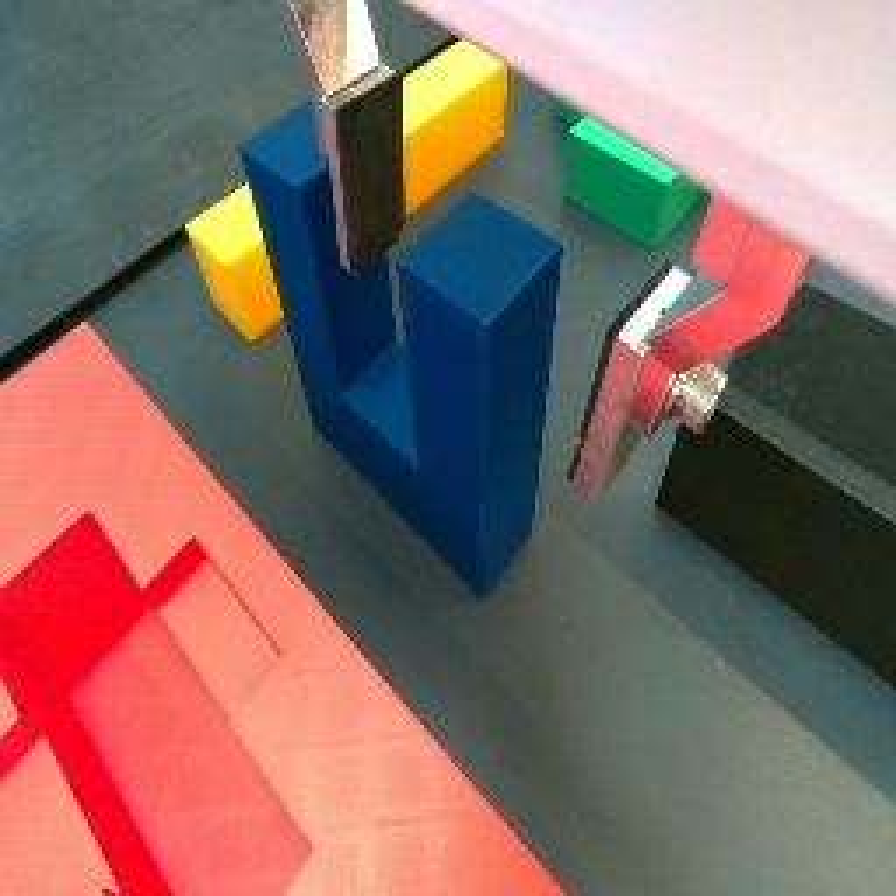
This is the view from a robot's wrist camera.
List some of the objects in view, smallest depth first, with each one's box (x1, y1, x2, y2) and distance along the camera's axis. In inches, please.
blue U-shaped block: [242, 105, 560, 595], 6.2 in
black box: [658, 287, 896, 686], 6.6 in
red mat: [0, 329, 564, 896], 7.3 in
yellow block: [186, 186, 284, 343], 10.0 in
green block: [567, 119, 704, 248], 11.5 in
yellow block: [402, 42, 508, 214], 12.3 in
green block: [553, 98, 584, 126], 14.2 in

